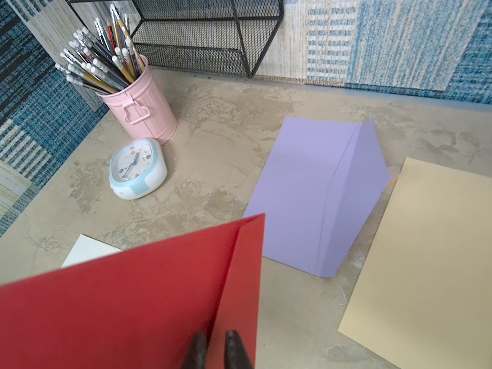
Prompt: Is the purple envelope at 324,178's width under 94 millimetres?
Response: No

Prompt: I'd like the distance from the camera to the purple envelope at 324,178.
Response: Approx. 33.9 centimetres

